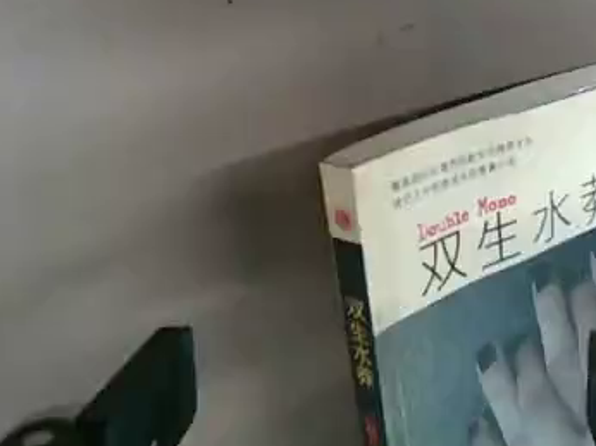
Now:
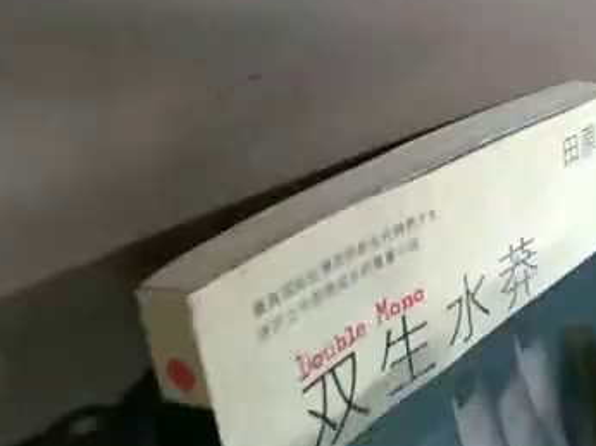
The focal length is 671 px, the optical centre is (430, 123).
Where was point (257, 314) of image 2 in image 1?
[394, 189]
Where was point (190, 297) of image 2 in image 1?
[353, 169]
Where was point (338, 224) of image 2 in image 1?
[455, 138]
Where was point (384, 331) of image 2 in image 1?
[483, 221]
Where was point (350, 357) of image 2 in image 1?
[456, 233]
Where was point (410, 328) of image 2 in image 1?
[503, 222]
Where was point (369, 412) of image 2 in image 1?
[466, 275]
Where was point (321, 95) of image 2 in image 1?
[456, 44]
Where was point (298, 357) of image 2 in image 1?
[419, 224]
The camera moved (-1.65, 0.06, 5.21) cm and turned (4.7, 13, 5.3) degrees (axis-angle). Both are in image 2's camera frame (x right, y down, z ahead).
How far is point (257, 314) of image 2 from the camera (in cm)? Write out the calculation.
Same point in image 1: (394, 189)
Lens distortion: small
Without the rotation = (394, 189) rotated by (-4.7, -13, -5.3) degrees = (245, 259)
Parallax in y = 259 - 314 = -55 px
Pixels from centre = 259 - 123 = 136 px
Depth = (focal length * move down - pixels from centre * move ahead) / parallax = (671 * 0.06 - 136 * 5.21) / (-55) = (40.26 - 708.56) / (-55) = -668.3 / (-55) = 12.2 cm
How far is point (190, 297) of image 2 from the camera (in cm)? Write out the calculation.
Same point in image 1: (353, 169)
Lens distortion: small
Without the rotation = (353, 169) rotated by (-4.7, -13, -5.3) degrees = (198, 244)
Parallax in y = 244 - 297 = -53 px
Pixels from centre = 244 - 123 = 121 px
Depth = (focal length * move down - pixels from centre * move ahead) / parallax = (671 * 0.06 - 121 * 5.21) / (-53) = (40.26 - 630.41) / (-53) = -590.15 / (-53) = 11.1 cm
